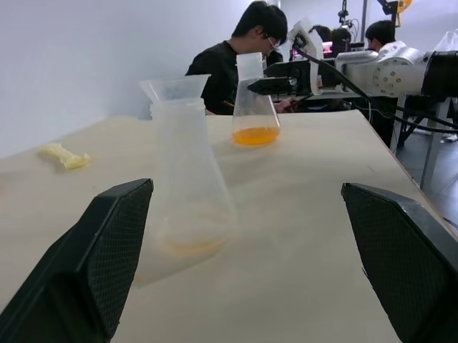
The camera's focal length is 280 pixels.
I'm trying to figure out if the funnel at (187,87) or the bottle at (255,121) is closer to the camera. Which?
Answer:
funnel
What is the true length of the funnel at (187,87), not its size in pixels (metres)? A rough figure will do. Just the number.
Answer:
0.05
